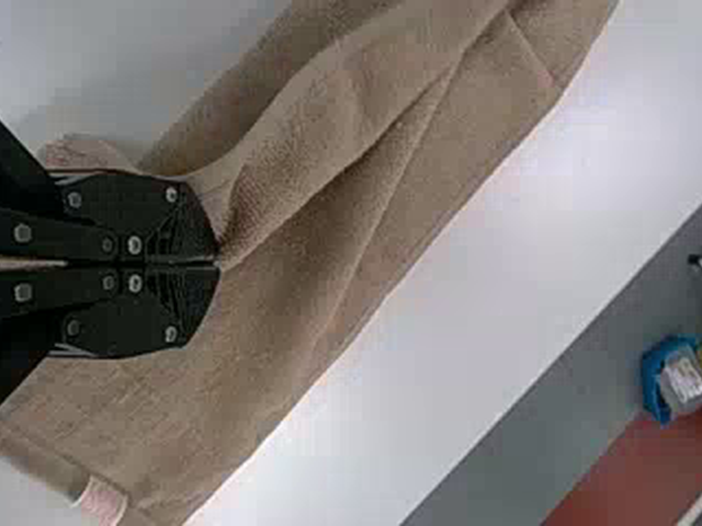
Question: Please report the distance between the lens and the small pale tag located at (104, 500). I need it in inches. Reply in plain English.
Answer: The distance from the camera to the small pale tag located at (104, 500) comes out to 10.9 inches.

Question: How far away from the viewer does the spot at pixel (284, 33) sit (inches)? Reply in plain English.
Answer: The distance from the camera to the spot at pixel (284, 33) is 10.2 inches.

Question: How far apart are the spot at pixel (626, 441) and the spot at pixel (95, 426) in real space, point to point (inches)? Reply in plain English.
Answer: The Euclidean distance from the spot at pixel (626, 441) to the spot at pixel (95, 426) measures 83.1 inches.

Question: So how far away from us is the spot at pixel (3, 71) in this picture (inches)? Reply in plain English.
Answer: The camera is separated from the spot at pixel (3, 71) by 9.0 inches.

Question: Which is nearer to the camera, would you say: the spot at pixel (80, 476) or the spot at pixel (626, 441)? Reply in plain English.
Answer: Between the spot at pixel (80, 476) and the spot at pixel (626, 441), the one more in the foreground is the spot at pixel (80, 476).

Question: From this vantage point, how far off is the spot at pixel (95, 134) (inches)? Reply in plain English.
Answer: The depth of the spot at pixel (95, 134) is 9.7 inches.

